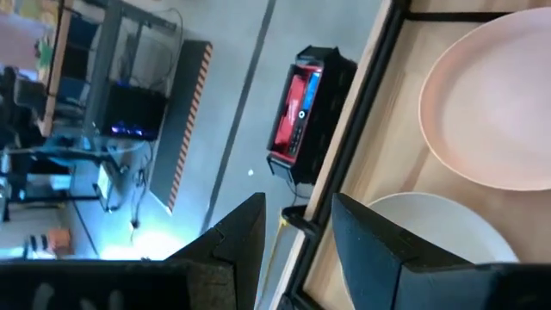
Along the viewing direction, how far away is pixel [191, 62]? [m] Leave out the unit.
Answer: 2.46
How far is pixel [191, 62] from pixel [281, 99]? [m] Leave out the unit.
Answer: 1.72
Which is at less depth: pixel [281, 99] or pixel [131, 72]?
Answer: pixel [281, 99]
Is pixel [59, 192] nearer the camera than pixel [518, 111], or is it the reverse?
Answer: pixel [518, 111]
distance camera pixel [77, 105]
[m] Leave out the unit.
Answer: 2.57
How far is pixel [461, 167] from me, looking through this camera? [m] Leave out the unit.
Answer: 0.33
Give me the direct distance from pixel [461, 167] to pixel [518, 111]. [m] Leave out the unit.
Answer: 0.08
